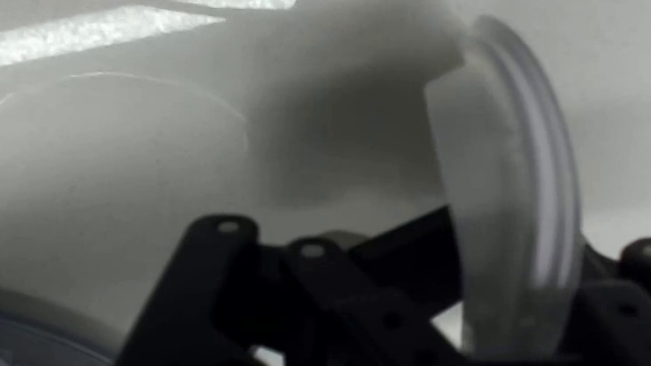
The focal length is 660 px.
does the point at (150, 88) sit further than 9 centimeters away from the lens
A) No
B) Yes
B

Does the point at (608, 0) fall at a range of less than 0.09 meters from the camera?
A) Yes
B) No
B

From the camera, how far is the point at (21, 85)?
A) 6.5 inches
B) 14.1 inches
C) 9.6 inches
A

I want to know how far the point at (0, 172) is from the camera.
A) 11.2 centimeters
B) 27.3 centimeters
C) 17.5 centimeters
C

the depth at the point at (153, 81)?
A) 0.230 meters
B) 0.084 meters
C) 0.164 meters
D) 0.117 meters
C

